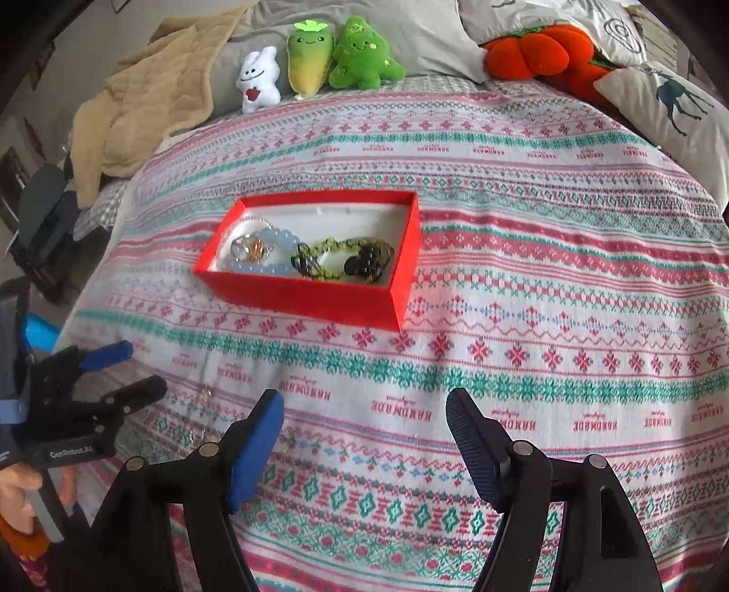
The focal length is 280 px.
**Question:** So which is further, the patterned bedspread at (x=546, y=282) or the spot at (x=179, y=128)? Format: JSON
**Answer:** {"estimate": "spot at (x=179, y=128)"}

**Question:** Can you see whether the red box at (x=315, y=296) or the spot at (x=435, y=189) is farther from the camera? Format: JSON
**Answer:** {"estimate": "spot at (x=435, y=189)"}

**Question:** From where this photo was taken, how far away is the spot at (x=600, y=313), in cm? Format: JSON
**Answer:** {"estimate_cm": 17.1}

**Question:** From this vantage point, how far off is the spot at (x=378, y=339), in cm? Format: JSON
**Answer:** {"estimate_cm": 20.5}

**Question:** The spot at (x=200, y=163) — depth, in cm? Format: JSON
**Answer:** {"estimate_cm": 40.7}

**Question:** Under 50 centimeters from the camera, the spot at (x=386, y=134)? Format: JSON
**Answer:** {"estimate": true}

**Question:** How far is the spot at (x=260, y=220) from where the picture was taken, in cm? Format: JSON
**Answer:** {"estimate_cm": 23.8}

